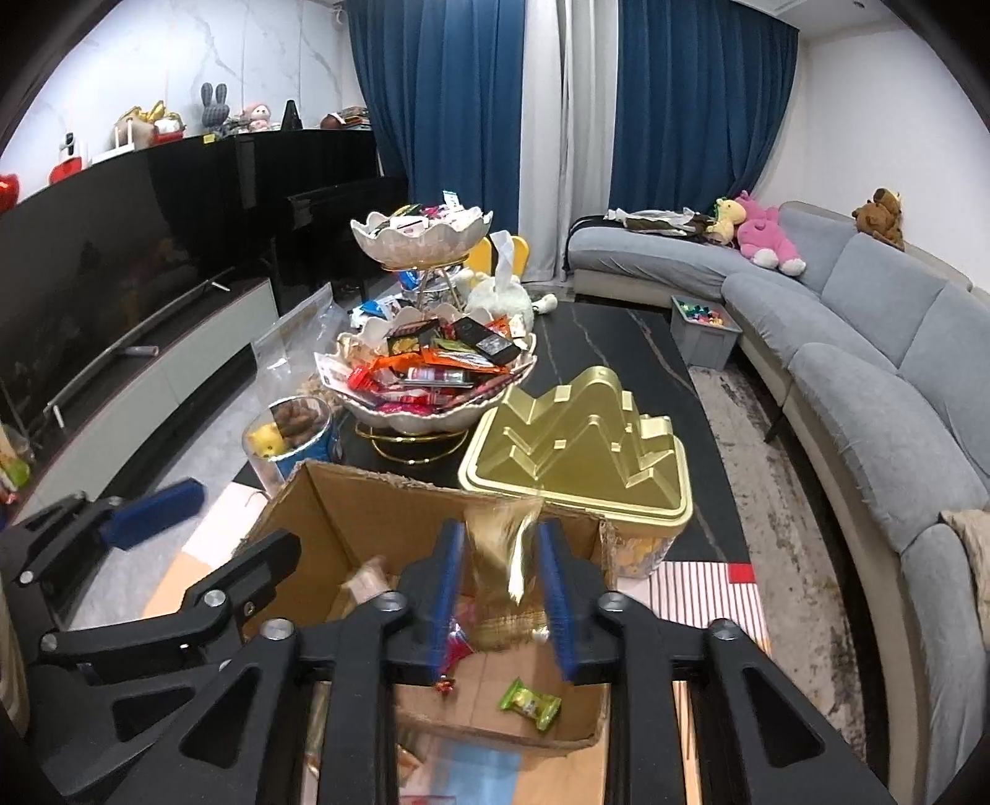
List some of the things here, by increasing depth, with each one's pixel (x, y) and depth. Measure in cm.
green wrapped candy: [542, 709], 23.9 cm
gold plastic container: [586, 443], 29.0 cm
cardboard box: [343, 517], 29.8 cm
white animal figurine: [549, 303], 83.6 cm
gray storage bin: [703, 345], 140.8 cm
pink plush toy: [764, 243], 153.3 cm
pink plush toy: [754, 211], 167.3 cm

